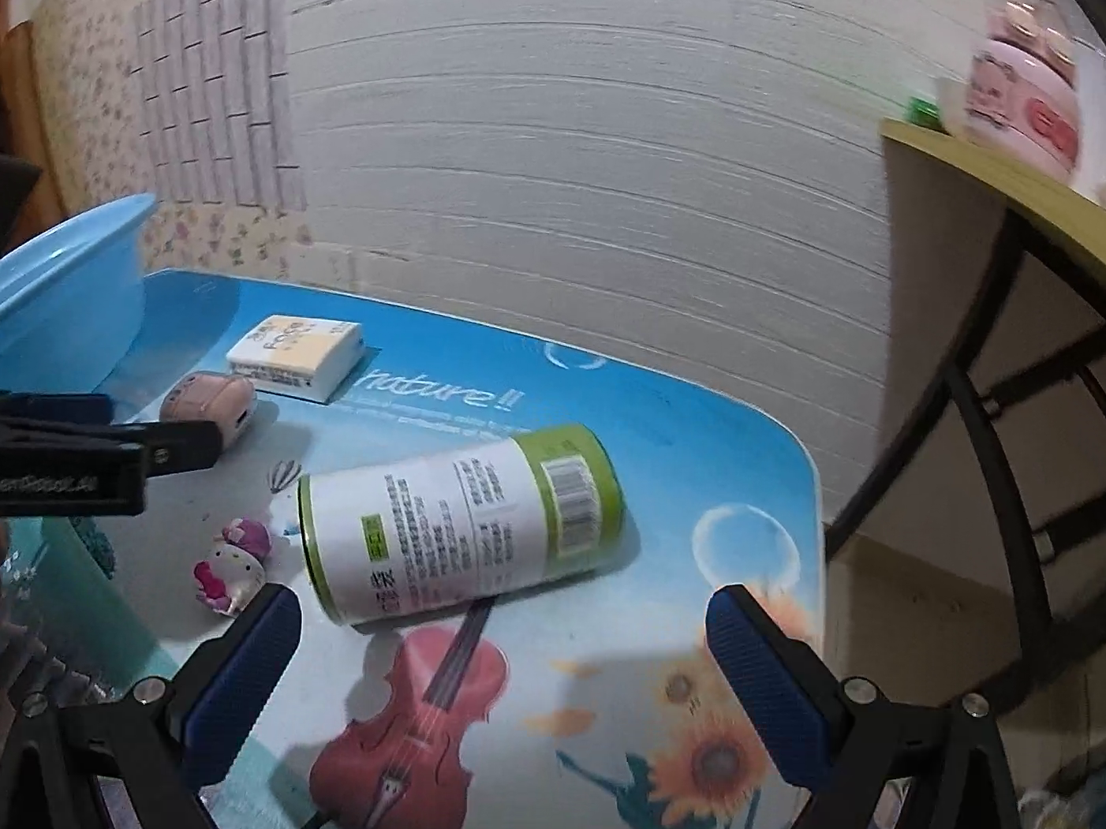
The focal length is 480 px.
- the green-white can at (491,517) width estimate (m): 0.04
- viewer distance to the pink case at (223,400) (m): 0.19
